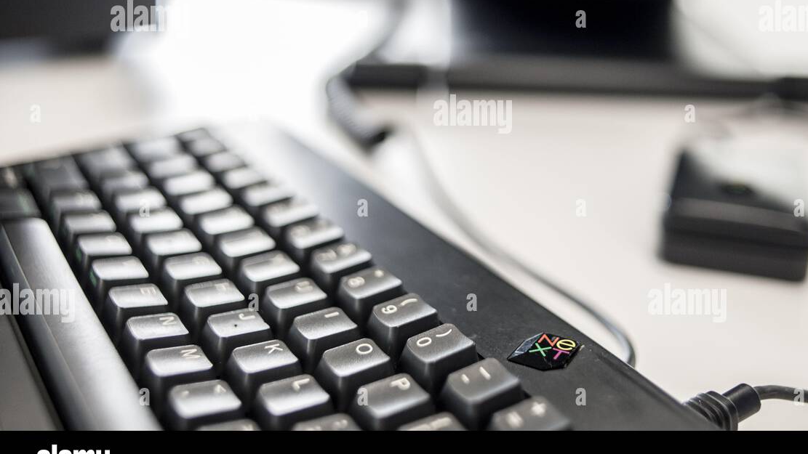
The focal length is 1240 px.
What width must the gripper clear to close on the keyboard key at 481,391?
Answer: Approximately 18 millimeters
The black cable at 501,250: how wide?
Answer: Approximately 4 millimeters
Could you estimate how far the colorful next logo sticker at 545,351 is from the camera?
Answer: Approximately 307 millimeters
what depth is the black cable at 501,250 at
Answer: Approximately 394 millimeters
